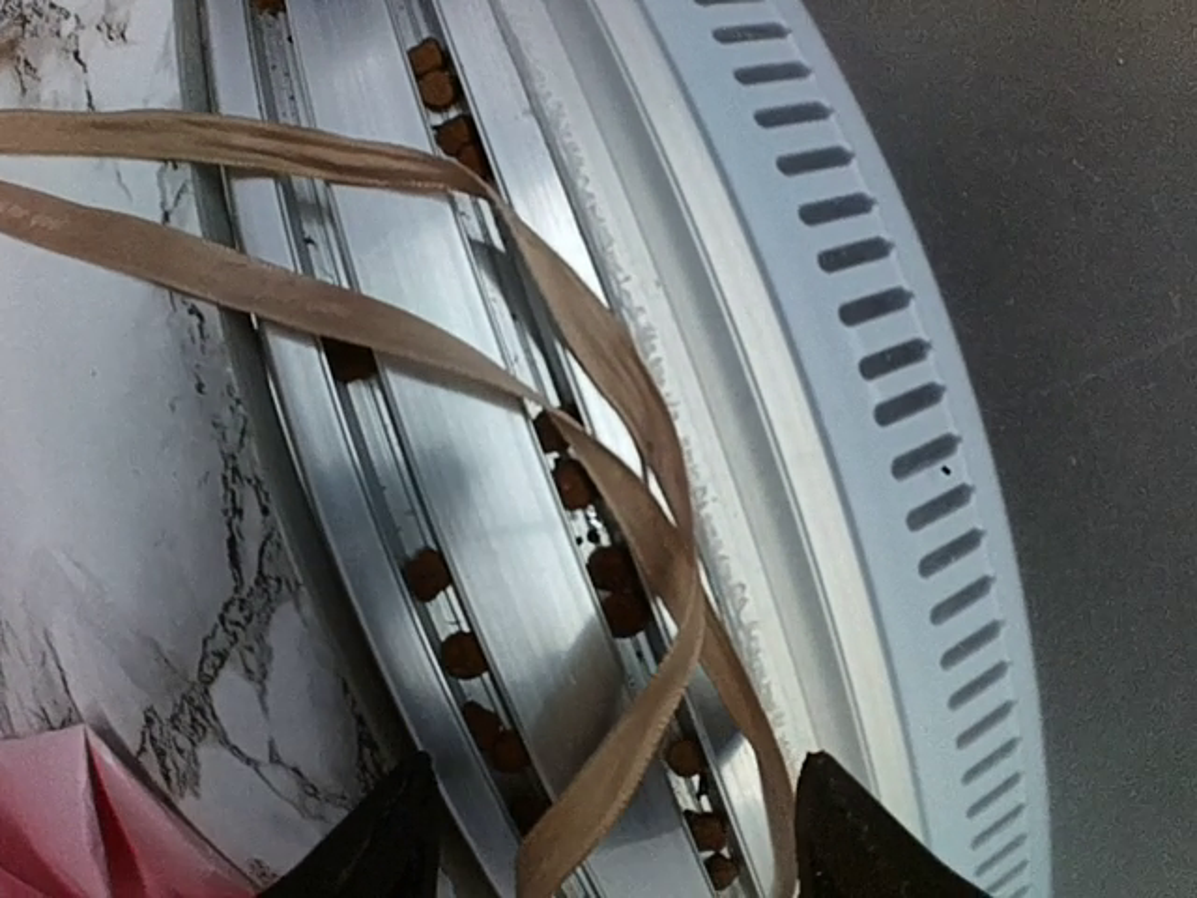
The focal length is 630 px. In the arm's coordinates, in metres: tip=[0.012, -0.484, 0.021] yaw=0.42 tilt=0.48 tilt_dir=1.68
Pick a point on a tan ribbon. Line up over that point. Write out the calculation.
Tan ribbon: pixel (126, 244)
Where the gripper would land: (616, 790)
Offset right in the picture ≈ -0.089 m
Offset up in the picture ≈ 0.095 m
Picture right, in the arm's axes = (cos(yaw), sin(yaw)) = (cos(0.42), sin(0.42)) = (0.913, 0.408)
Picture up, in the arm's axes = (-sin(yaw), cos(yaw)) = (-0.408, 0.913)
Move = offset right × picture right + offset up × picture up = -0.089 × (0.913, 0.408) + 0.095 × (-0.408, 0.913) = (-0.120, 0.050) m
Target = tip + move = (0.012, -0.484) + (-0.120, 0.050) = (-0.108, -0.434) m
Distance to move = √((-0.120)² + 0.050²) = 0.130 m
Lined up already (within 0.02 m)? 0.130 ≥ 0.02, so no
